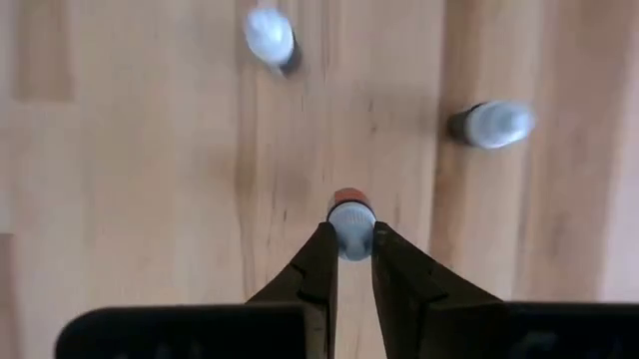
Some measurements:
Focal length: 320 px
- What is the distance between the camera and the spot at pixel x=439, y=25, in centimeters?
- around 15.1cm
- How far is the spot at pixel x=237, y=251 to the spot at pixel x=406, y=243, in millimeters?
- around 107mm
